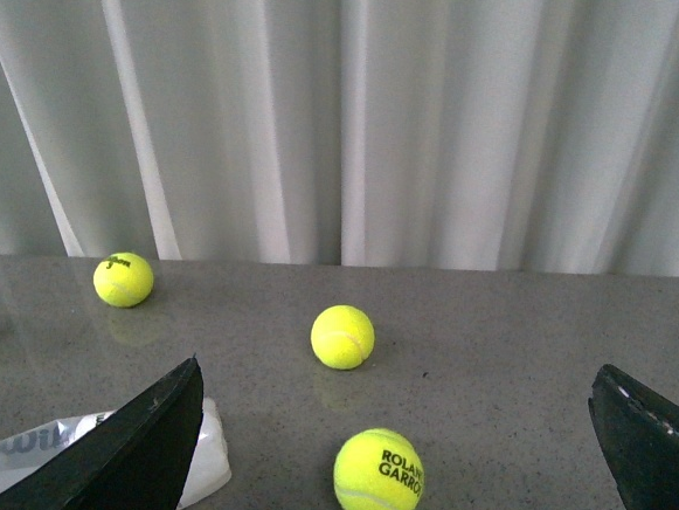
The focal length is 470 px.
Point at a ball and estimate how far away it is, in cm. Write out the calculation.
Location: (341, 329)
Edge pixels: (343, 305), (343, 369)
Apparent size = 369 - 305 = 64 px
Real size: about 6.5 cm
Depth = focal length * real size / apparent size = 470 * 6.5 / 64 = 47.7 cm
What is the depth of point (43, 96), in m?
0.584
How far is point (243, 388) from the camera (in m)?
0.476
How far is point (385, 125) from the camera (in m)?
0.585
